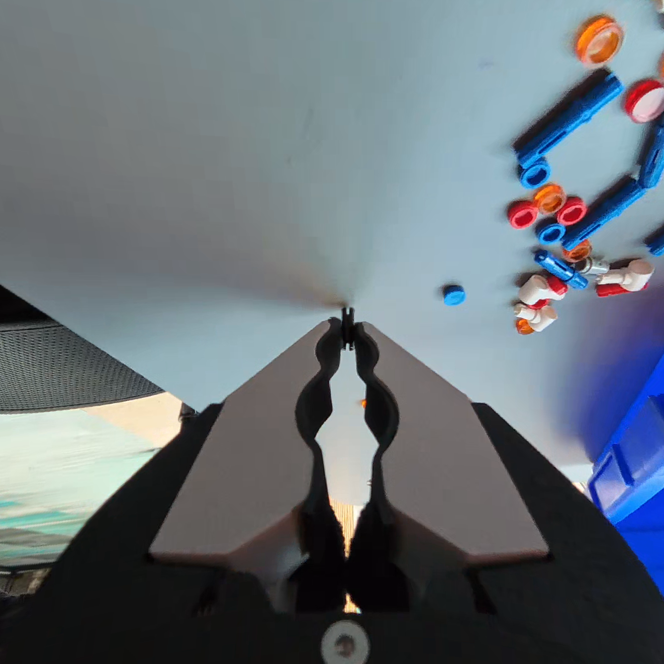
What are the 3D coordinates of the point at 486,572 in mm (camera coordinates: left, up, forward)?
(-24, -37, 57)

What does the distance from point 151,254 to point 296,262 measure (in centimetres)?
4.6

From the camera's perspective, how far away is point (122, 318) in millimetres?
163

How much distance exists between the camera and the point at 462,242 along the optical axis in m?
0.131

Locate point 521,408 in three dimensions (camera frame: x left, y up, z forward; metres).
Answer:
(-0.112, -0.046, 0.229)

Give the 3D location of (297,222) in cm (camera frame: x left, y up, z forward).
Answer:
(1.0, 3.2, 12.6)

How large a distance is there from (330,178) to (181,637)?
104 millimetres

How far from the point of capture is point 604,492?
23.5cm

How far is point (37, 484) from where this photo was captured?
9.238ft

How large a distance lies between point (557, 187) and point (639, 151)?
0.067ft

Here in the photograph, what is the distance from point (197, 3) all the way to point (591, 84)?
86mm

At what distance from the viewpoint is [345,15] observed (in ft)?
0.284

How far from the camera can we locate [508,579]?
56 millimetres

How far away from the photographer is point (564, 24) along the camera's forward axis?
0.284 ft

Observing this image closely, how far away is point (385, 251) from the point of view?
135 millimetres

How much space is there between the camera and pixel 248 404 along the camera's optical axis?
0.311 feet
